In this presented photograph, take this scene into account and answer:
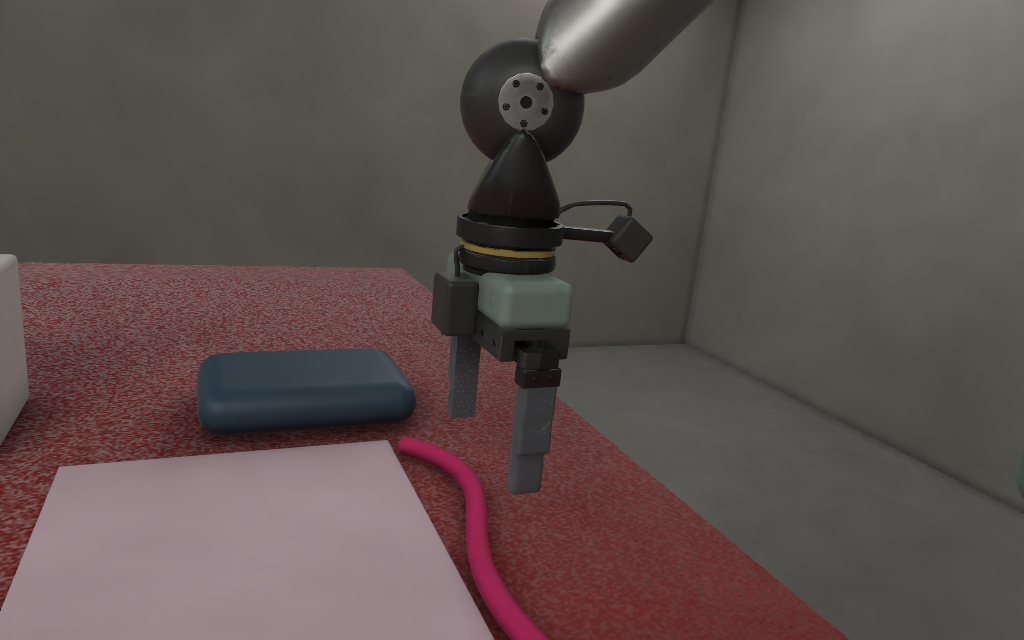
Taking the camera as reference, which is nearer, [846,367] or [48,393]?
[48,393]

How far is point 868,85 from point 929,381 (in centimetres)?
116.1

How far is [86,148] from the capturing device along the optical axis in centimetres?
249.1

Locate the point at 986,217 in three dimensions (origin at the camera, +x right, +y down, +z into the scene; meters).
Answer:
(1.577, -0.341, 2.325)

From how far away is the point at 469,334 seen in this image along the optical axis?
44.8cm

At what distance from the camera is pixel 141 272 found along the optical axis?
1.18 meters

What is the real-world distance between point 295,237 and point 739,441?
1911 millimetres

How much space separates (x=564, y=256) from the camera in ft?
11.05

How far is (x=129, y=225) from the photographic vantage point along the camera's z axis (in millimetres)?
2610

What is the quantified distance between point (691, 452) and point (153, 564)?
2.19 metres

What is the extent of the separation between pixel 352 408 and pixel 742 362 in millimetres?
3021

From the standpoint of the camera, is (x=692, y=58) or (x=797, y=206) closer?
(x=797, y=206)

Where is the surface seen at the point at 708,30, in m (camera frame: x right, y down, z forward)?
(0.937, -1.381, 3.337)

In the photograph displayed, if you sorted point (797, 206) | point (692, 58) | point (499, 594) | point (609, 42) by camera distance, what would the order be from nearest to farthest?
point (609, 42)
point (499, 594)
point (797, 206)
point (692, 58)

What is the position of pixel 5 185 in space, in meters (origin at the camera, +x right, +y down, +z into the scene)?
(-1.758, -0.467, 2.428)

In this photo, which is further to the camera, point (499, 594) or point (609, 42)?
point (499, 594)

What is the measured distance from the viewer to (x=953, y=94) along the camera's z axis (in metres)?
2.42

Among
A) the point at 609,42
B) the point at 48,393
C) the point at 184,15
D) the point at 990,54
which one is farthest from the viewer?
the point at 184,15

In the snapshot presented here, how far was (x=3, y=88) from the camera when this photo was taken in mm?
2352

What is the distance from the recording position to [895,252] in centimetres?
263.3

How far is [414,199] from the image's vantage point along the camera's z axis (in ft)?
9.86

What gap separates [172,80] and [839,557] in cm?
267.4

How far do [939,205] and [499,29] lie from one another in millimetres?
1828
